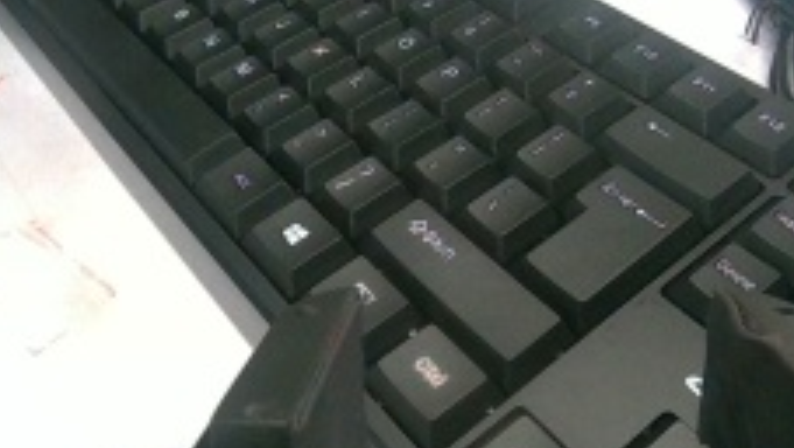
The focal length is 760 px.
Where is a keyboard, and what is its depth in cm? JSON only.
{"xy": [424, 138], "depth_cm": 18.1}
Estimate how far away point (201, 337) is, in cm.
17.6
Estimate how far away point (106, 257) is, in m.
0.194
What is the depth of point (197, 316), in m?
0.180
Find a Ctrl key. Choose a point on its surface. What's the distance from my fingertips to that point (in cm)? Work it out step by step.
Where the fingertips would meet: at (527, 347), depth ≈ 11.2 cm
Ctrl key: at (435, 393), depth ≈ 14.0 cm
Ahead = object depth − fingertip depth = 14.0 − 11.2 = 2.8 cm
Right of the fingertips ≈ -1.5 cm
Down from the fingertips ≈ 1.0 cm
Total distance = √(ahead² + right² + down²) = √(2.8² + (-1.5)² + 1.0²) = 3.3 cm
